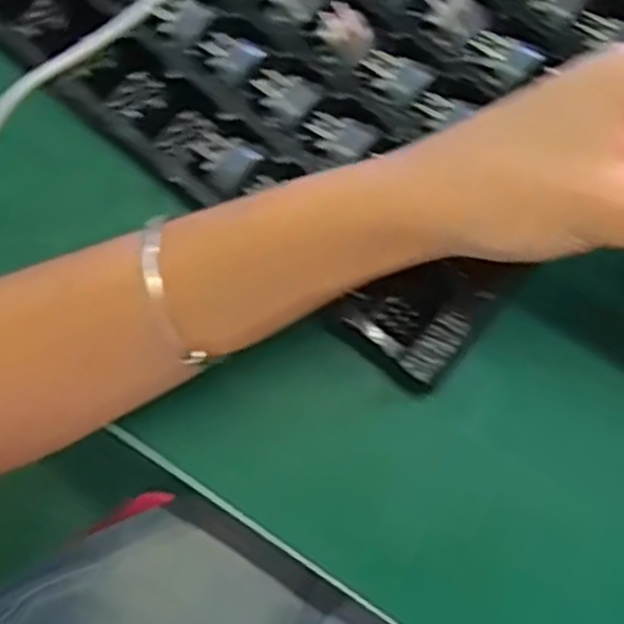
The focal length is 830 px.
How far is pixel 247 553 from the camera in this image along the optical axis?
491 millimetres

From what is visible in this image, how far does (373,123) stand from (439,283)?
7.8cm

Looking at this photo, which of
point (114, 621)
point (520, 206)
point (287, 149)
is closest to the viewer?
point (520, 206)

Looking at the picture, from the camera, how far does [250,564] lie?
47.6cm

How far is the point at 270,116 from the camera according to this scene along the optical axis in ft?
1.193

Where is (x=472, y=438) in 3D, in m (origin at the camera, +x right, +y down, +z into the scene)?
(0.071, 0.055, 0.374)

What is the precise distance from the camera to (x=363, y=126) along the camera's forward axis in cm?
36.3

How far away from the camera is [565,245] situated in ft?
0.886

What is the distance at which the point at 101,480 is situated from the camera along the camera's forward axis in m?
0.860

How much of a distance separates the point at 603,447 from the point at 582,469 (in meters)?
0.014

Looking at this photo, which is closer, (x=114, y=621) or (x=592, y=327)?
(x=592, y=327)

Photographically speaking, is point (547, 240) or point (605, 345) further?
point (605, 345)

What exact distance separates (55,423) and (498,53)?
0.250 meters

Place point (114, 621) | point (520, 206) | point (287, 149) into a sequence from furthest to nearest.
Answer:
1. point (114, 621)
2. point (287, 149)
3. point (520, 206)

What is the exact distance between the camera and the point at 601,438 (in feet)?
1.197

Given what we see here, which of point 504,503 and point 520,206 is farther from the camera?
point 504,503

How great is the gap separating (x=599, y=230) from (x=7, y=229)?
0.893 feet

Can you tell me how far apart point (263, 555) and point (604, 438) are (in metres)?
0.216

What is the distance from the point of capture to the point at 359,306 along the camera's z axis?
0.353 metres

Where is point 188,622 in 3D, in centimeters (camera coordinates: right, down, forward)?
(-6.6, 16.4, 45.5)

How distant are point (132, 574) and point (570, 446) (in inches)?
9.74

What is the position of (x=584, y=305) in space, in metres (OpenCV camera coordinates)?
(0.117, -0.003, 0.356)

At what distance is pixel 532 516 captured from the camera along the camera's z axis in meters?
0.376
